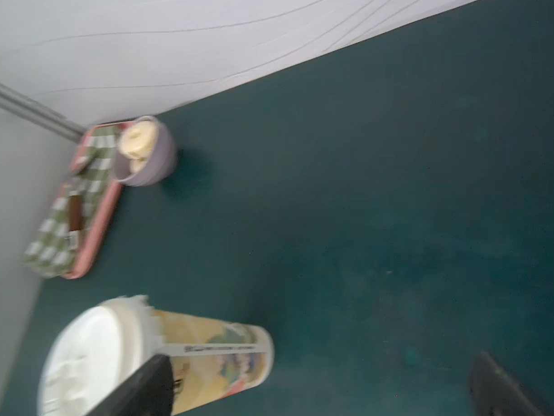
Prompt: Based on this photo, what's the distance between the point at (38, 188) and the point at (233, 218) in mm? Just the number.
Response: 544

Prompt: What's the z-distance of the point at (459, 130) from the camera in mm? Just the number.
Response: 315

Prompt: Looking at this photo, what's the depth of the point at (233, 218) in mm? Just the number.
Response: 462

Prompt: Which is the more faraway one, the point at (426, 333) or the point at (38, 188)?
Response: point at (38, 188)

Prompt: What's the distance between the point at (426, 333) and the point at (533, 288) in mm? Just the number.
Response: 98

Prompt: Could you estimate how far the point at (533, 288) is from the camera in mm? Just the number.
Response: 239

